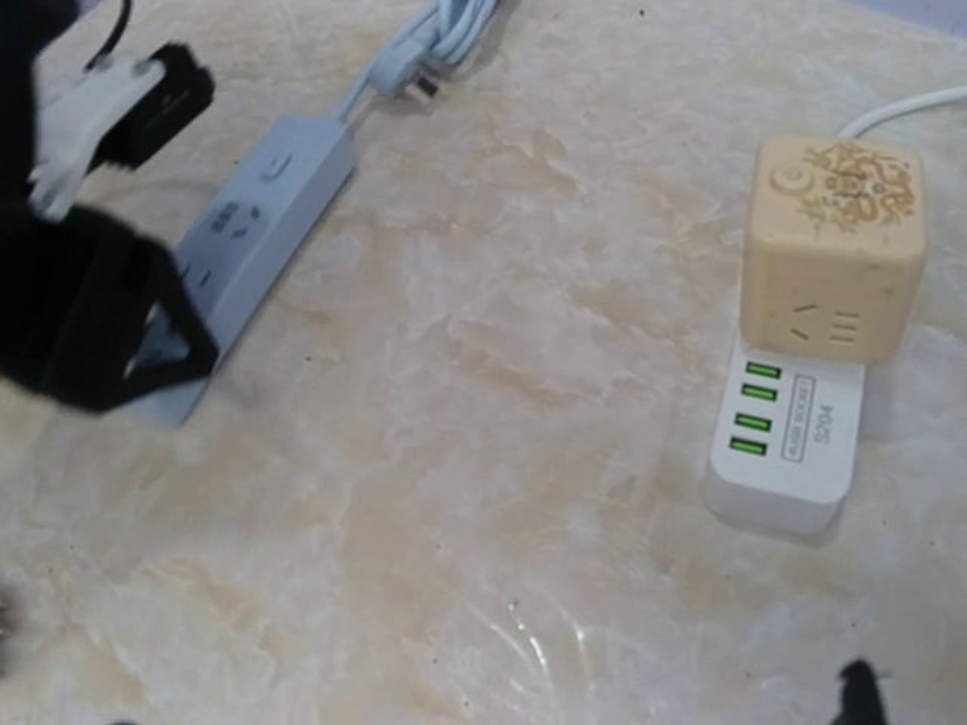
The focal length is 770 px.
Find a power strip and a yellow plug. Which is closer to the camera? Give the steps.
Power strip: at (783, 446), depth ≈ 25.2 cm
Yellow plug: at (837, 219), depth ≈ 22.1 cm
Compare the depths: 22.1 < 25.2
Answer: yellow plug
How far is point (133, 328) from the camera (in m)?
0.267
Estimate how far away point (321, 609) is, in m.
0.279
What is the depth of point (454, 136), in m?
0.404
